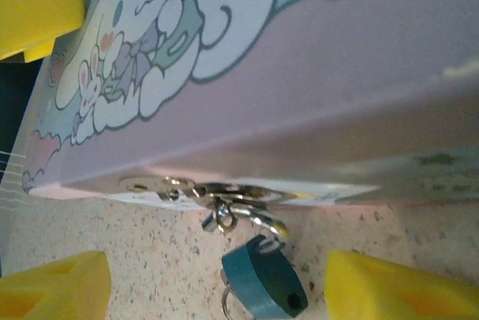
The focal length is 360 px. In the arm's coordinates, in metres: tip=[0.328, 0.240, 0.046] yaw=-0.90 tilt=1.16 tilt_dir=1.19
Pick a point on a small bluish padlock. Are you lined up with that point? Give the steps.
Small bluish padlock: pixel (264, 283)
Going straight down, the gripper lands at: (263, 272)
Error right in the picture ≈ 0.000 m
Error up in the picture ≈ -0.003 m
Picture right, in the arm's axes = (cos(yaw), sin(yaw)) = (cos(-0.90), sin(-0.90)) = (0.622, -0.783)
Picture up, in the arm's axes = (-sin(yaw), cos(yaw)) = (0.783, 0.622)
Move = error right · picture right + error up · picture up = 0.000 · (0.622, -0.783) + (-0.003) · (0.783, 0.622) = (-0.002, -0.002) m
New position = tip + move = (0.328, 0.240) + (-0.002, -0.002) = (0.326, 0.238) m
Distance to move = √((-0.002)² + (-0.002)²) = 0.003 m
Lined up (within 0.02 m)? 0.003 < 0.02, so yes
